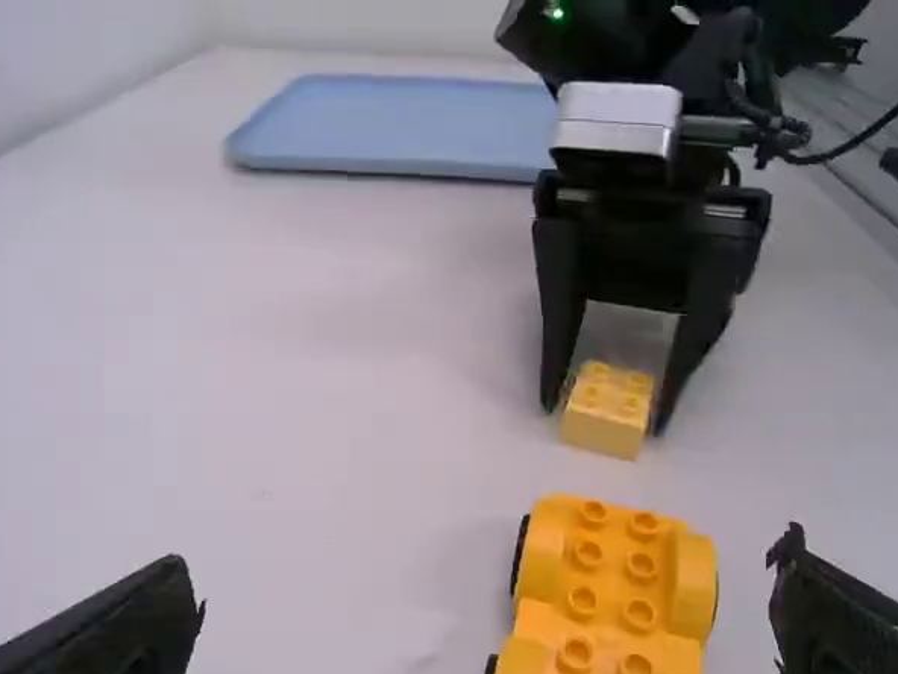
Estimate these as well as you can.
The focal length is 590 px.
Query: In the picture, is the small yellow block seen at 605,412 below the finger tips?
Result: No.
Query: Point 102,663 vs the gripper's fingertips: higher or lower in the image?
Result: In the image, point 102,663 appears lower than the gripper's fingertips.
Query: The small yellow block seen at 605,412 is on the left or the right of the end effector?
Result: I'm going with right.
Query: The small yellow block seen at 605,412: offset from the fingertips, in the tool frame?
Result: Shift 0.049 m right, 0.046 m down and 0.134 m forward.
